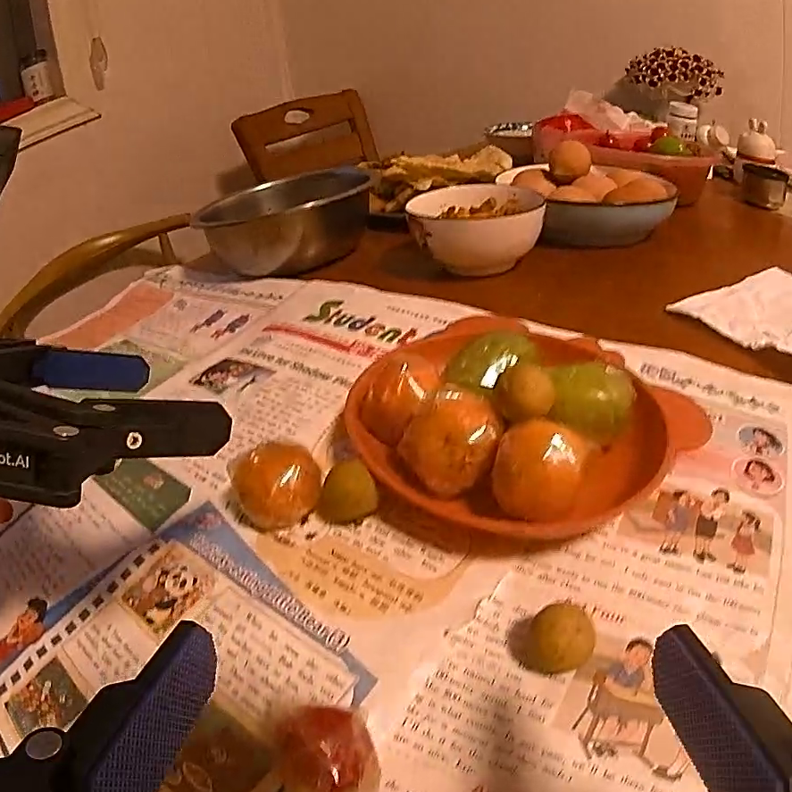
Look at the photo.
Prompt: To fix the centring error on the orange bowl @ 670,424, should the camera be rotated left or right?
Response: Right.

Prompt: Moving sideways, through which edge could the orange bowl @ 670,424 leave the frame after the shorter trip: left or right?
Response: Right.

